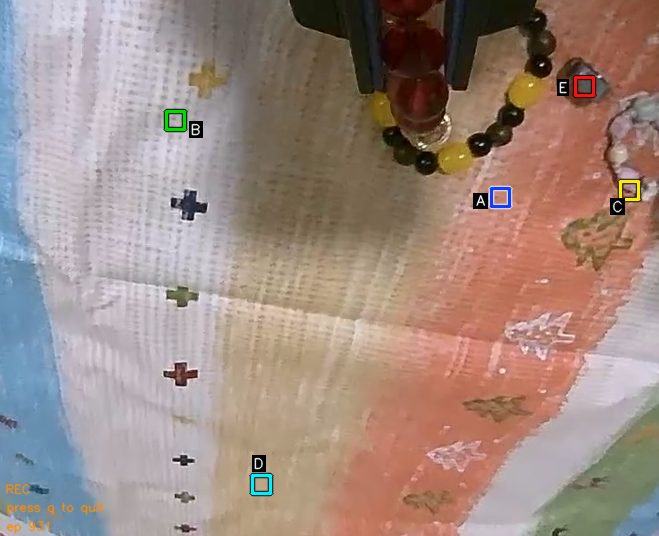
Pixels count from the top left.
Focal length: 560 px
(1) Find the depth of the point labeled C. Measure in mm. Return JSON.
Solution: {"estimate_mm": 230}
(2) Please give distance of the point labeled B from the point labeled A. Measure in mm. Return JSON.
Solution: {"estimate_mm": 142}
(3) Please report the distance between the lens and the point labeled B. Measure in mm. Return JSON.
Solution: {"estimate_mm": 216}
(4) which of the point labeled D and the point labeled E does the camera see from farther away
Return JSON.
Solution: {"estimate": "point labeled D"}
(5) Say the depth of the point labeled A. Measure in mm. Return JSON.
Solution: {"estimate_mm": 236}
